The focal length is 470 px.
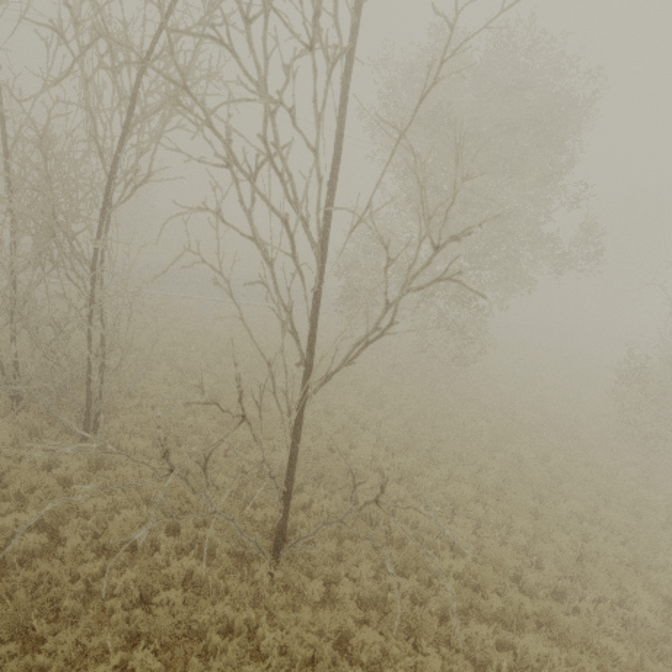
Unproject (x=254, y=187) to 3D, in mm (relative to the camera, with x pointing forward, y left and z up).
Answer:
(6749, 1079, 2008)

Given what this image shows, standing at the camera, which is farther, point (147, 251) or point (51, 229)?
point (147, 251)

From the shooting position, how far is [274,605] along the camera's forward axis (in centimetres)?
790

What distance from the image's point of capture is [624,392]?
57.2 ft

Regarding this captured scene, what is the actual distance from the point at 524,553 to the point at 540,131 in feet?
44.9

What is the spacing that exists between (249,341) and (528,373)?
14.7m

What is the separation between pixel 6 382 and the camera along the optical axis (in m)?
12.0

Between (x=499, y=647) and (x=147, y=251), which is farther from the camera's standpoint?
(x=147, y=251)

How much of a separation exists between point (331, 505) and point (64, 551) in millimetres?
5169

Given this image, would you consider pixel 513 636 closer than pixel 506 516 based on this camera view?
Yes

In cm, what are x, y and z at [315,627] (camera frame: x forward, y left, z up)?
(733, 32, -480)

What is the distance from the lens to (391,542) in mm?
10132

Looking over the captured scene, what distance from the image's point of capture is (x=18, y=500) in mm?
9494

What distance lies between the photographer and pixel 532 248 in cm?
1864

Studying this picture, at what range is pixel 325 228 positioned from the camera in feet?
23.9

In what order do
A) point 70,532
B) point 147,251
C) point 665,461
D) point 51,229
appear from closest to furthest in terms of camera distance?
1. point 70,532
2. point 51,229
3. point 665,461
4. point 147,251

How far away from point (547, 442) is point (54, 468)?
14861 mm

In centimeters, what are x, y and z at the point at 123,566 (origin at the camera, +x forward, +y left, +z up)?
(835, 375, -413)

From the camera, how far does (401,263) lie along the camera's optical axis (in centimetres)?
1807

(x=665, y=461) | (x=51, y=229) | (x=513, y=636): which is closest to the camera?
(x=513, y=636)
